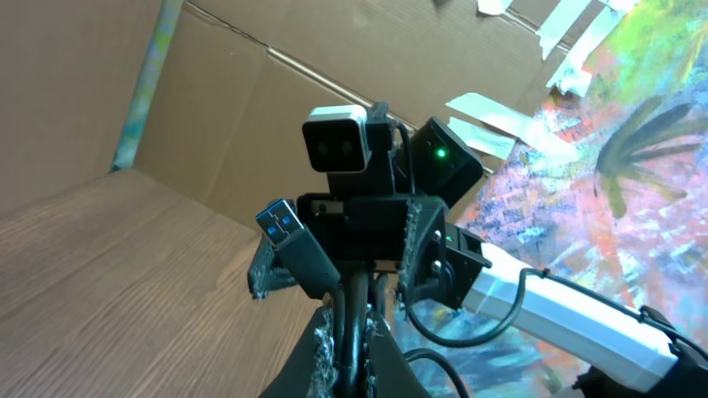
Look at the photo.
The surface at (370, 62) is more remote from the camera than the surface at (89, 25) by 7.6 in.
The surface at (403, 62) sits 31.2 in from the camera.
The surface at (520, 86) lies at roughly 31.1 in from the camera.
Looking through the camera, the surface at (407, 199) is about 9.8 in away.
